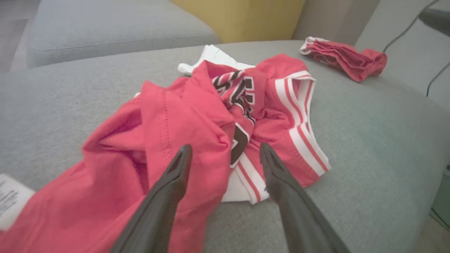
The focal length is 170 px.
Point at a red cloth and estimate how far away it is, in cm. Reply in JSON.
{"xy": [363, 64], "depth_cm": 33.7}
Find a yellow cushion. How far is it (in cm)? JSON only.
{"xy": [244, 20], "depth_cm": 57.9}
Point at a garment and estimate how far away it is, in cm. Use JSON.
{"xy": [80, 221], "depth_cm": 10.7}
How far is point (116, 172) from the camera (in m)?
0.117
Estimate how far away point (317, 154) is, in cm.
15.4
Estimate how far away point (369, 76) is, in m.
0.388
